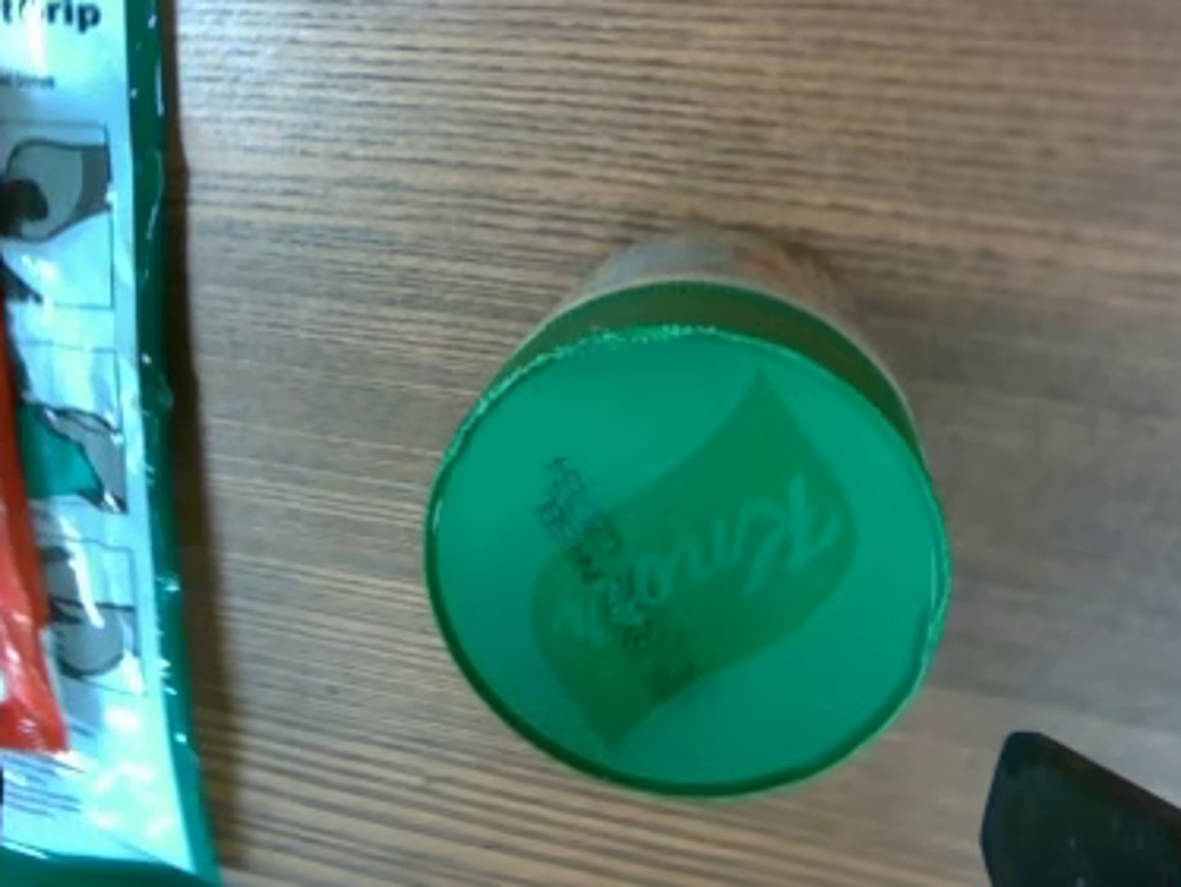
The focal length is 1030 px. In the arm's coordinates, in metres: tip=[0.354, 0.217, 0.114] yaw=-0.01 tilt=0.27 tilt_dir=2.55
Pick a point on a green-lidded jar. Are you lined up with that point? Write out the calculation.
Green-lidded jar: at (686, 550)
Spot straight below the gripper: (561, 595)
Offset right in the image ≈ 0.015 m
Offset up in the image ≈ 0.008 m
Image right, in the arm's axes = (cos(yaw), sin(yaw)) = (cos(-0.01), sin(-0.01)) = (1.000, -0.010)
Image up, in the arm's axes = (-sin(yaw), cos(yaw)) = (0.010, 1.000)
Move = offset right · image right + offset up · image up = 0.015 · (1.000, -0.010) + 0.008 · (0.010, 1.000) = (0.015, 0.008) m
Goal = tip + move = (0.354, 0.217) + (0.015, 0.008) = (0.369, 0.225) m
Distance to move = √(0.015² + 0.008²) = 0.017 m
Lined up (within 0.02 m)? 0.017 < 0.02, so yes
